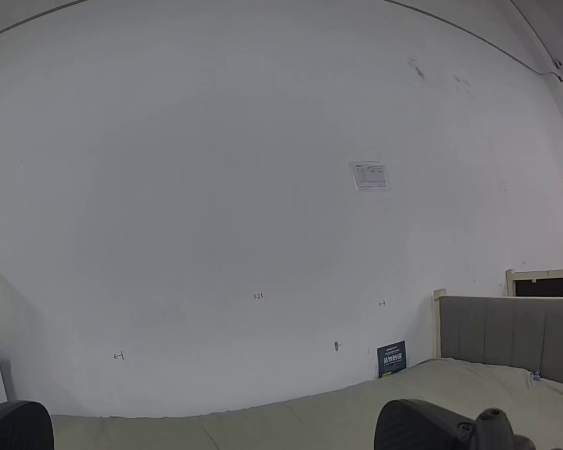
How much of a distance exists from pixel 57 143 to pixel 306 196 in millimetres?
1296

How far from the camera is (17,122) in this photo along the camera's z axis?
1085 millimetres

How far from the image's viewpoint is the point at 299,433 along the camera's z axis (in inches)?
30.41

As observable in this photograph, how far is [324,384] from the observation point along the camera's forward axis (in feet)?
3.868

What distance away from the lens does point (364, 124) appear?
152.9 cm

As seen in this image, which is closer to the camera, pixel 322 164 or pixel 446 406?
pixel 446 406

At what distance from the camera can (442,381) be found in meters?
0.974

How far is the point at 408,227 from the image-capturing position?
145.5 cm

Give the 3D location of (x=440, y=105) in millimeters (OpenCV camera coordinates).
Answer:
(1154, -852, 1761)

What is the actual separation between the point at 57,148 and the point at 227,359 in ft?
4.432

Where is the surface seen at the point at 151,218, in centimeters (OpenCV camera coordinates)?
(-56.4, -4.0, 115.8)

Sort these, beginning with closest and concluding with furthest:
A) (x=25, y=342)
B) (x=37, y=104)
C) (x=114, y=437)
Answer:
1. (x=114, y=437)
2. (x=25, y=342)
3. (x=37, y=104)

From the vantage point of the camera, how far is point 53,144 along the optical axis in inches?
43.96

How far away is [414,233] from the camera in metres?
1.456

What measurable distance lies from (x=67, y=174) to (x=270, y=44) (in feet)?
4.420

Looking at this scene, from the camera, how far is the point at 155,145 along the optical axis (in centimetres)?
123.6

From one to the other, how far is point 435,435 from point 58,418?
141.1 centimetres

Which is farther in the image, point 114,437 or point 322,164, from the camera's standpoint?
point 322,164

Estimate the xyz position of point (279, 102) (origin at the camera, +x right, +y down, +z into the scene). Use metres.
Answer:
(0.014, -0.644, 1.432)

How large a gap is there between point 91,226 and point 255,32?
4.834ft

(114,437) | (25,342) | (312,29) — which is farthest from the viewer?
(312,29)

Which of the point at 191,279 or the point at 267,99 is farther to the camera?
the point at 267,99

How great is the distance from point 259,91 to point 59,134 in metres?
1.081
